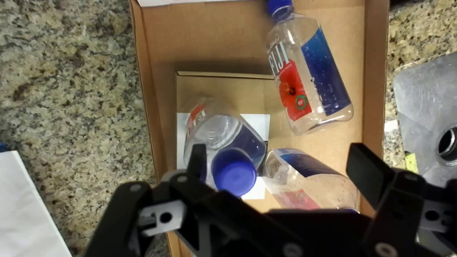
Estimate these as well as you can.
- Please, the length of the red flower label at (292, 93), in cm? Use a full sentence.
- Measured along its longest side, the red flower label at (292, 93) is about 6.2cm.
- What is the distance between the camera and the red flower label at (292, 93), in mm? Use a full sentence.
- From where the picture was taken, the red flower label at (292, 93) is about 294mm away.
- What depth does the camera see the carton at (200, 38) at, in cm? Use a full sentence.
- The carton at (200, 38) appears at a camera distance of 35.0cm.
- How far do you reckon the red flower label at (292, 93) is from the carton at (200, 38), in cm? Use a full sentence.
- The estimated distance from the carton at (200, 38) to the red flower label at (292, 93) is 14.8cm.
